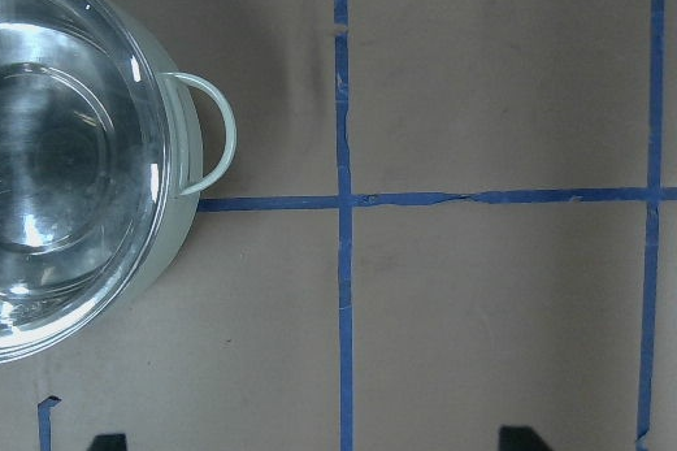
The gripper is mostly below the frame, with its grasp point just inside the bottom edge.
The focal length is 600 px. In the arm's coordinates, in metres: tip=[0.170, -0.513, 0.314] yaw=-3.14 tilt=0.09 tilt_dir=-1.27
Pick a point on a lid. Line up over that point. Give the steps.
Lid: at (8, 150)
Going straight down, the gripper lands at: (291, 286)
Offset right in the picture ≈ -0.173 m
Offset up in the picture ≈ 0.101 m
Picture right, in the arm's axes = (cos(yaw), sin(yaw)) = (cos(-3.14), sin(-3.14)) = (-1.000, -0.002)
Picture up, in the arm's axes = (-sin(yaw), cos(yaw)) = (0.002, -1.000)
Move = offset right × picture right + offset up × picture up = -0.173 × (-1.000, -0.002) + 0.101 × (0.002, -1.000) = (0.173, -0.101) m
New position = tip + move = (0.170, -0.513) + (0.173, -0.101) = (0.343, -0.614) m
Length of the move = √(0.173² + (-0.101)²) = 0.200 m
Lined up before moving (within 0.02 m)? 0.200 ≥ 0.02, so no
